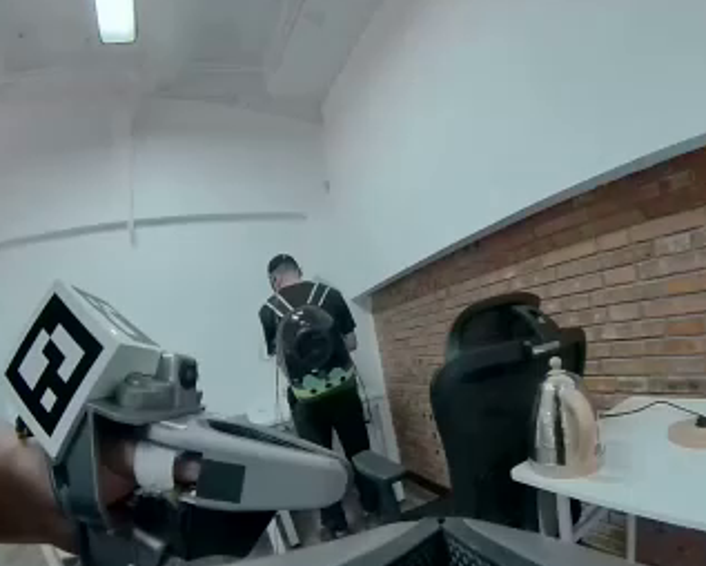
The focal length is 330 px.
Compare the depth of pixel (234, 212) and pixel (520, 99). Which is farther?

Pixel (234, 212)

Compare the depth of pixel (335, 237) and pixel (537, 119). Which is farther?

Pixel (335, 237)

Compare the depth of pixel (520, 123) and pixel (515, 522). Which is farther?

Pixel (520, 123)

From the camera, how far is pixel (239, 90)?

~285.3 cm

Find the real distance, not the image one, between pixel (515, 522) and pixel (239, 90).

~343.2 cm

